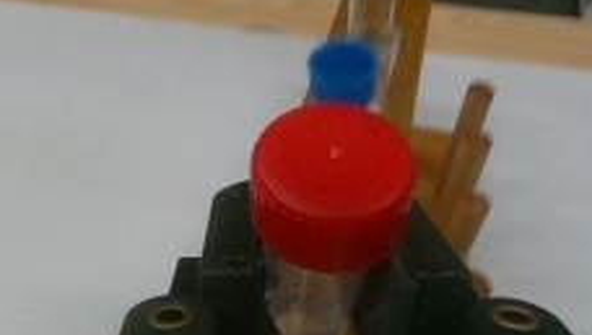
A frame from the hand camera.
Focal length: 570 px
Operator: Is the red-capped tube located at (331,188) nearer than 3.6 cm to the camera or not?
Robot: no
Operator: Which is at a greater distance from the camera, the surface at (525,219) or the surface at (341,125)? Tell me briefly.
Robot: I think the surface at (525,219).
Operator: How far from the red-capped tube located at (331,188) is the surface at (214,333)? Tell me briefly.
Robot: The distance is about 2.2 cm.
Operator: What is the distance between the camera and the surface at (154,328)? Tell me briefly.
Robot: It's 6.7 cm away.
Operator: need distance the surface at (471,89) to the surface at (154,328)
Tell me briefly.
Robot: The distance is about 17.3 cm.
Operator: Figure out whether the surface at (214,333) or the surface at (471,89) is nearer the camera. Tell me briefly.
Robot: The surface at (214,333), by the look of it.
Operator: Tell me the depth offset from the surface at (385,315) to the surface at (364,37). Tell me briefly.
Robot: Looks like 11.2 cm.
